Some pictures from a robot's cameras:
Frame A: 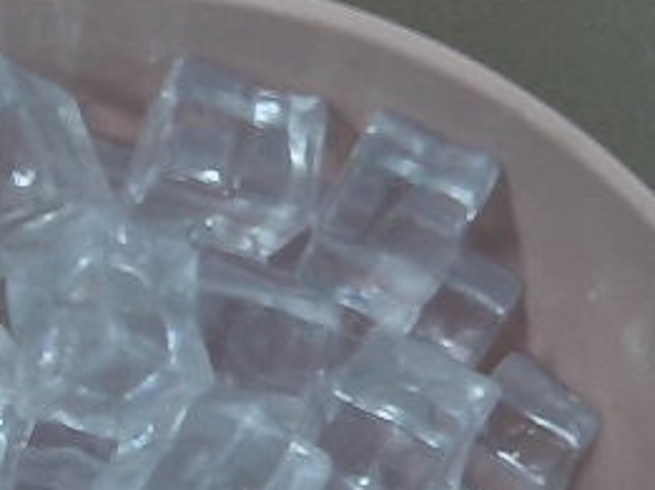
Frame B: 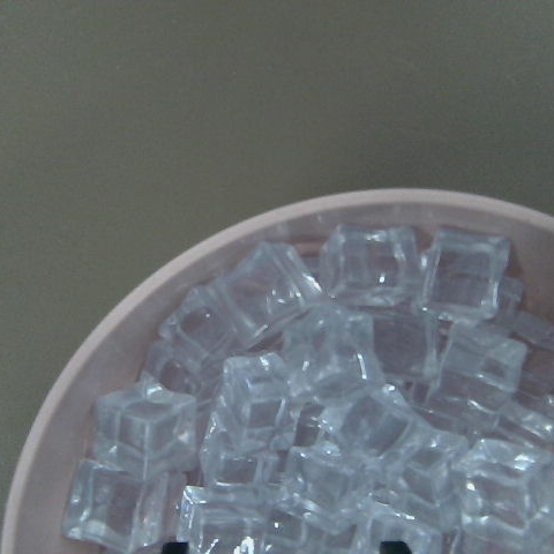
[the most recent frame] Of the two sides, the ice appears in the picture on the right.
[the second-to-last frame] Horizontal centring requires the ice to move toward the right.
